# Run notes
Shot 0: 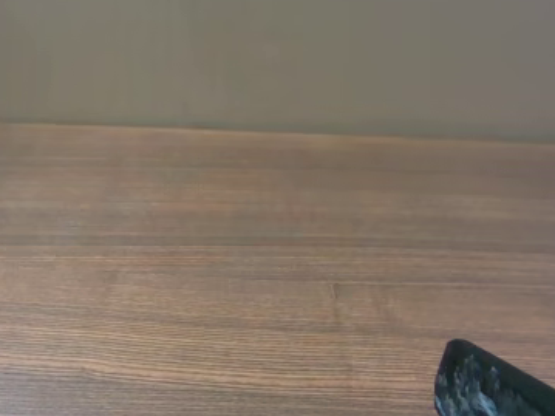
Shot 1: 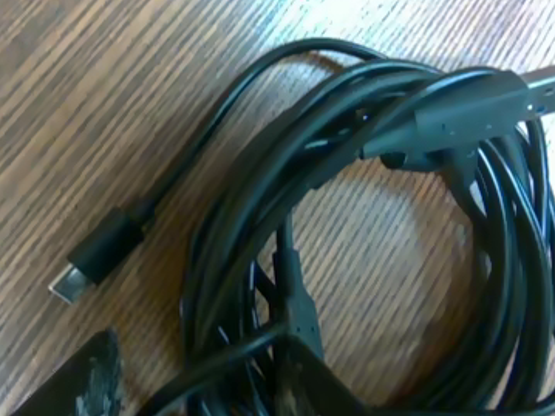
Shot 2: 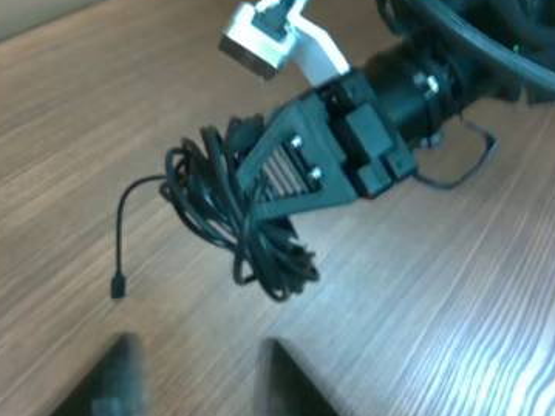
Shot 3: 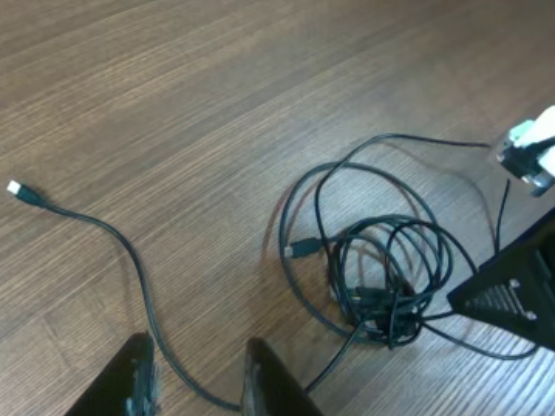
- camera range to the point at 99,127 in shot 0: 600 millimeters
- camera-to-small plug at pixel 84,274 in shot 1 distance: 107 millimeters
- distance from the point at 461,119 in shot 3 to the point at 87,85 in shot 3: 380 millimeters
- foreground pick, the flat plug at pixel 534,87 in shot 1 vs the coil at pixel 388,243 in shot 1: the flat plug
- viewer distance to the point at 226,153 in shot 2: 255 millimeters
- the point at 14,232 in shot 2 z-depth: 390 millimeters
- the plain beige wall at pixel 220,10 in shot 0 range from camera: 556 millimeters
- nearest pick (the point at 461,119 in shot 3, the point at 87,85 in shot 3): the point at 87,85 in shot 3
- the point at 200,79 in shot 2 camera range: 561 millimeters
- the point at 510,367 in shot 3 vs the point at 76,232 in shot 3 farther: the point at 510,367 in shot 3
